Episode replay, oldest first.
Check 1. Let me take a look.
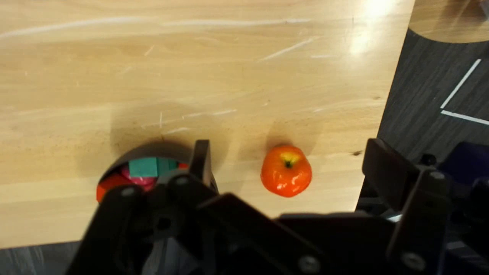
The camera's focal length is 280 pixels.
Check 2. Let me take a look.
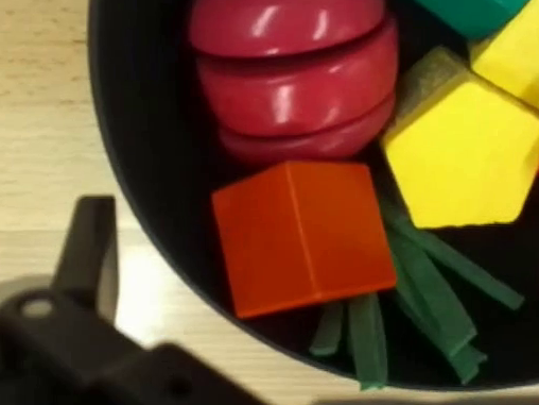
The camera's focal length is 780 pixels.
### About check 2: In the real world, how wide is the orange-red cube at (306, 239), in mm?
41

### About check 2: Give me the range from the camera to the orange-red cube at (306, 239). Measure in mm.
189

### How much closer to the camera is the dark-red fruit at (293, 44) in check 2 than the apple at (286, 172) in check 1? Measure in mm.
231

